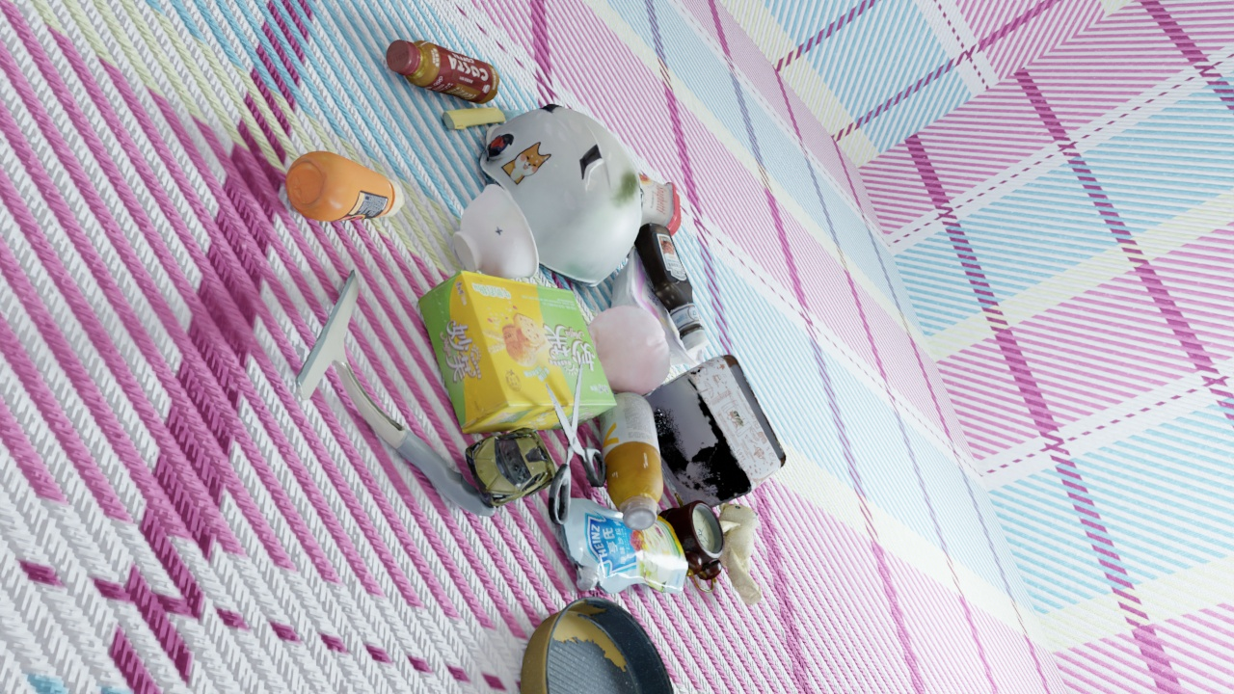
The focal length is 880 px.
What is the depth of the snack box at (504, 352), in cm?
98.0
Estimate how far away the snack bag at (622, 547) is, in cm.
99.1
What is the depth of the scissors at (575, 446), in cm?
94.1
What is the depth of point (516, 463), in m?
0.86
